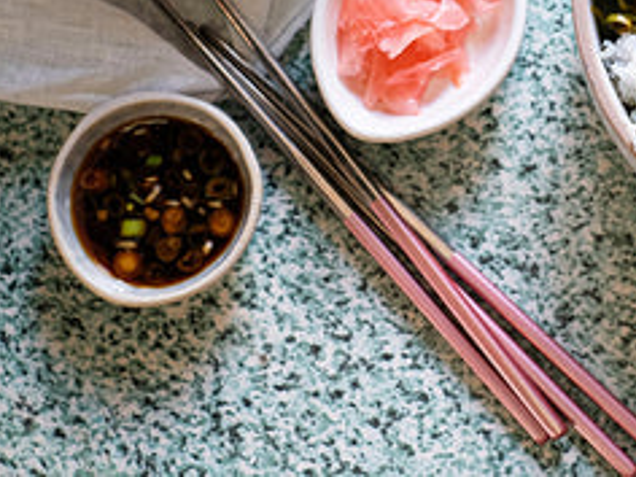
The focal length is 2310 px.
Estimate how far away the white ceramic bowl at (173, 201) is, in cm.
70.9
